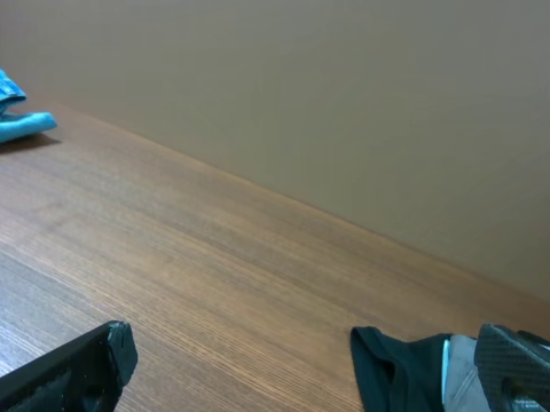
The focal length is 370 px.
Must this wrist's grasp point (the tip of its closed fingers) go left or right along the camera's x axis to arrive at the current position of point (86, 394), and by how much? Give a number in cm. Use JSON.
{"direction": "left", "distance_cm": 4.8}

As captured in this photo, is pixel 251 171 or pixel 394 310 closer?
pixel 394 310

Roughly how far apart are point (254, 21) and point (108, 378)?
60.3 cm

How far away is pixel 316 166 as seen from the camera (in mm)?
627

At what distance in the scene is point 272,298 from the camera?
0.408m

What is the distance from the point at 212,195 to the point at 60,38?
468mm

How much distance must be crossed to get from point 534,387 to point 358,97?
1.775 ft

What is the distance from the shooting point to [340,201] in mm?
631

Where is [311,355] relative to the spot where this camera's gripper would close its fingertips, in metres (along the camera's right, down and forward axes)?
(0.027, 0.106, 0.252)

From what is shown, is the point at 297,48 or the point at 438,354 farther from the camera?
the point at 297,48

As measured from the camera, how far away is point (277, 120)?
0.629 m

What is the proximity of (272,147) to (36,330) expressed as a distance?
0.436 metres

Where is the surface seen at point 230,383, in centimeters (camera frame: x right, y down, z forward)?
(-3.5, 14.3, 30.1)

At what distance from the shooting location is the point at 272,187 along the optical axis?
67.3cm

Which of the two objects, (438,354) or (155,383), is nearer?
(155,383)

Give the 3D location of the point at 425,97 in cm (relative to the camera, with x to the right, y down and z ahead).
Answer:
(22.1, -15.9, 52.7)

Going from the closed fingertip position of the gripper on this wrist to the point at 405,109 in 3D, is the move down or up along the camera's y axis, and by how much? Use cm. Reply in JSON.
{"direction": "up", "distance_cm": 18.0}

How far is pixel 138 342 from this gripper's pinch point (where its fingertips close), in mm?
265

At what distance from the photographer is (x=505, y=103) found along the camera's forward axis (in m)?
0.488

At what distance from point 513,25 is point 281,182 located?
0.413 metres

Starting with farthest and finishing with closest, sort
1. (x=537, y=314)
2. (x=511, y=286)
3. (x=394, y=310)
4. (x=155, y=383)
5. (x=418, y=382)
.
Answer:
(x=511, y=286) → (x=537, y=314) → (x=394, y=310) → (x=418, y=382) → (x=155, y=383)

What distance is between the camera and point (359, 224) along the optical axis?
0.631 meters

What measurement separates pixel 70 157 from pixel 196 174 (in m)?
0.188

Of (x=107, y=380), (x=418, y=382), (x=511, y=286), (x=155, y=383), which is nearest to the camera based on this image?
(x=107, y=380)

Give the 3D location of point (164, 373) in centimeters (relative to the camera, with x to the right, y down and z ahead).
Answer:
(-8.5, 13.0, 29.6)

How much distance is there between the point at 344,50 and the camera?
551 millimetres

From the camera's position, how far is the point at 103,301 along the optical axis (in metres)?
0.348
